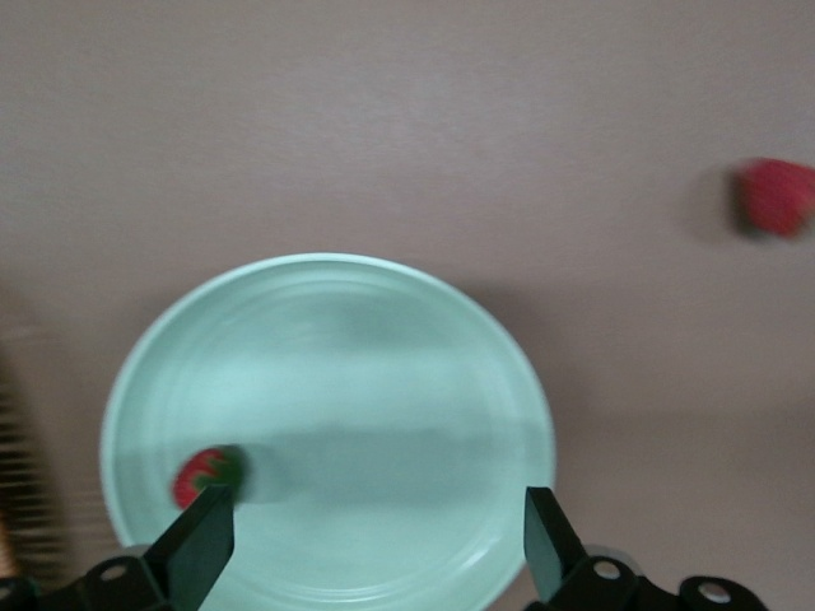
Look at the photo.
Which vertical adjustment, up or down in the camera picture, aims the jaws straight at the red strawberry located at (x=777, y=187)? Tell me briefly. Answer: It's up.
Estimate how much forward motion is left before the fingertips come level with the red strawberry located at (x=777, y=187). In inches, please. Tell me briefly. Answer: Something like 2.5 inches.
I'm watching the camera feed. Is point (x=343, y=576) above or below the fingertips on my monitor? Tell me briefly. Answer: In the image, point (x=343, y=576) is below the fingertips.
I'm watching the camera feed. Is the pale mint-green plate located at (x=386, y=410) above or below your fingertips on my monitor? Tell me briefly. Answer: In the photo, the pale mint-green plate located at (x=386, y=410) is above the fingertips.
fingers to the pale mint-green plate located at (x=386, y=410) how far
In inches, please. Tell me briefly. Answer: It measures 2.8 inches.
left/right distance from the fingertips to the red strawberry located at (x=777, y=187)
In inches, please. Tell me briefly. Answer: I'd say 6.8 inches to the right.
